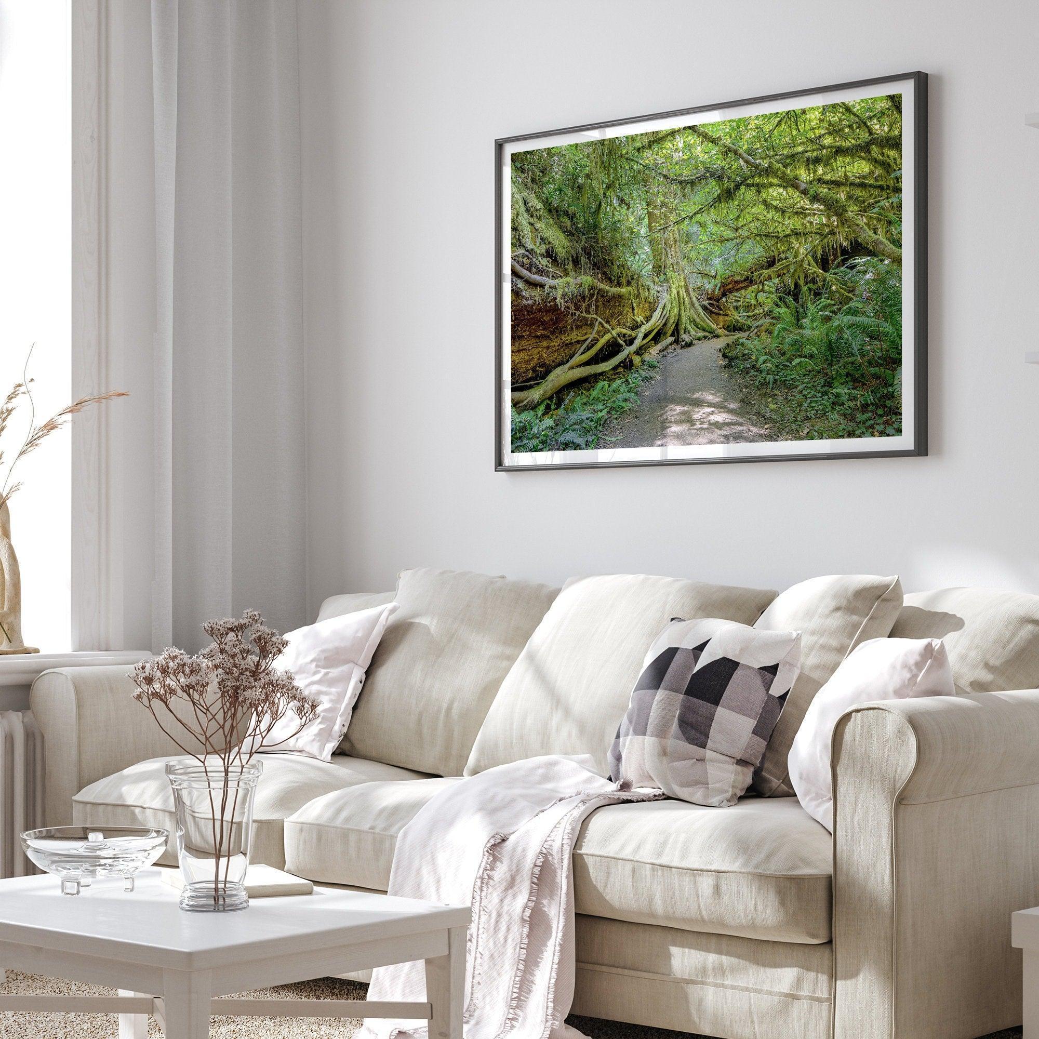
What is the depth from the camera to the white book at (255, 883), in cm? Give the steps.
Opposite edges: (162, 882), (311, 882)
True span across the view: about 22.6 cm
Apparent span = 311 - 162 = 149 px
Focal length: about 1480 px
Distance from the camera = focal length * true span / apparent span = 1480 * 22.6 / 149 = 224.5 cm
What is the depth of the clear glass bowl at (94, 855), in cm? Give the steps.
Opposite edges: (23, 848), (165, 848)
True span across the view: about 21.5 cm
Apparent span = 165 - 23 = 142 px
Distance from the camera = focal length * true span / apparent span = 1480 * 21.5 / 142 = 224.1 cm
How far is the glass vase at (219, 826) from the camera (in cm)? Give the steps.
Opposite edges: (213, 763), (207, 911)
True span across the view: about 20.9 cm
Apparent span = sqrt((213 - 207)^2 + (911 - 763)^2) = 148 px
Distance from the camera = focal length * true span / apparent span = 1480 * 20.9 / 148 = 209.0 cm
